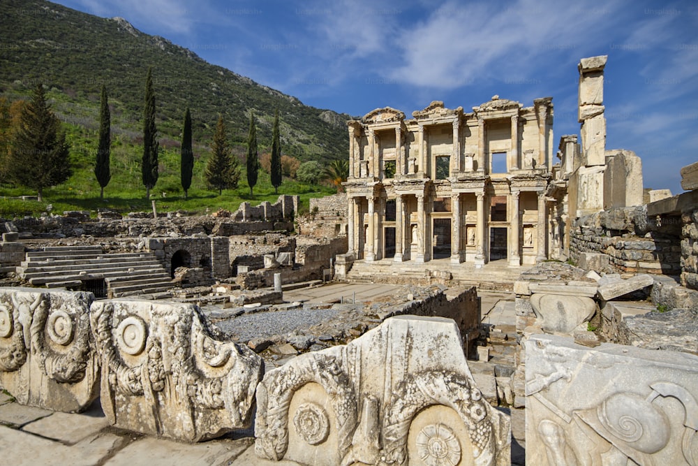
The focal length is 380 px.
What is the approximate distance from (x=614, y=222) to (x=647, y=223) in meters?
1.26

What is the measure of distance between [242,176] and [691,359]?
5125 cm

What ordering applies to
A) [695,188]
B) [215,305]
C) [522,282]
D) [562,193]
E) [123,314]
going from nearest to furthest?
[123,314]
[695,188]
[522,282]
[215,305]
[562,193]

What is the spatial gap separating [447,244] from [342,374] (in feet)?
110

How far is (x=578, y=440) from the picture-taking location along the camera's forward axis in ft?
6.67

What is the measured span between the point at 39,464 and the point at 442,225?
34.9 m

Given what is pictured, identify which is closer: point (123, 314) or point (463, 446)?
point (463, 446)

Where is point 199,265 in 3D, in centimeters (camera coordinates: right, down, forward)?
(-777, 171, 1986)

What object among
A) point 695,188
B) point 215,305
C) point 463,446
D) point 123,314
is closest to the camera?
point 463,446

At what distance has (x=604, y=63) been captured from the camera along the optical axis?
11852 mm

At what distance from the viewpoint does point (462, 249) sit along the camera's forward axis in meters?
24.1

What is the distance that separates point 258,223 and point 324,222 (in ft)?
17.6

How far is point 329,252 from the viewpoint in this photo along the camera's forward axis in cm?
2491

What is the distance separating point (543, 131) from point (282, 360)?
74.2 ft

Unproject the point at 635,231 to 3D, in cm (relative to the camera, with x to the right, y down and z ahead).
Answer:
(576, -3, 766)

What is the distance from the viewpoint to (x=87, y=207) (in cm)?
2791

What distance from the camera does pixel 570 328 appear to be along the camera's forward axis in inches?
242

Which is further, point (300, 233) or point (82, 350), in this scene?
point (300, 233)

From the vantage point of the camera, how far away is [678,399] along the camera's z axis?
182cm

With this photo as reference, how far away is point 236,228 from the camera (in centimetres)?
2859

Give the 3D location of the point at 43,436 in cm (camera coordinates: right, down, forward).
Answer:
(-244, 162, 305)

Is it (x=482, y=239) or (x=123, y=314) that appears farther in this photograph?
(x=482, y=239)

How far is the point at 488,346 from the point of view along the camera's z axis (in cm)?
995
